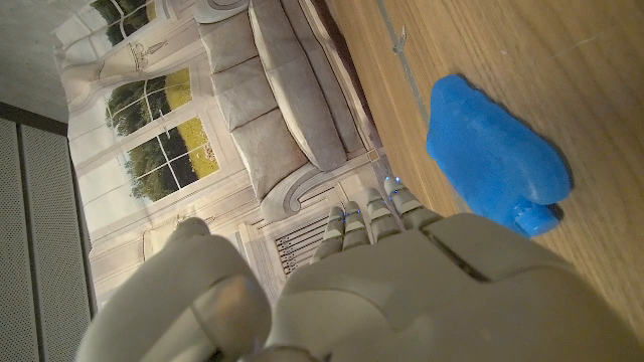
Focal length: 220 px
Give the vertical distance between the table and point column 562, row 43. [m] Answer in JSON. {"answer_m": 0.000}
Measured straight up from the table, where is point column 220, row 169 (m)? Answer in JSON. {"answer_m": 0.428}
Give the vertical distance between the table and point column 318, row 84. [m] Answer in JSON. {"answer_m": 0.106}
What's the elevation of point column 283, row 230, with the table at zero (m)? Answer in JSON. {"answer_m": 0.299}
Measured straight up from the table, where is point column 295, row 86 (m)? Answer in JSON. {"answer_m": 0.166}
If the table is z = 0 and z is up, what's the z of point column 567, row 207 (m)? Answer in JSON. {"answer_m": 0.000}
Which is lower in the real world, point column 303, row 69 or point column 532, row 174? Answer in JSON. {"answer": "point column 532, row 174"}
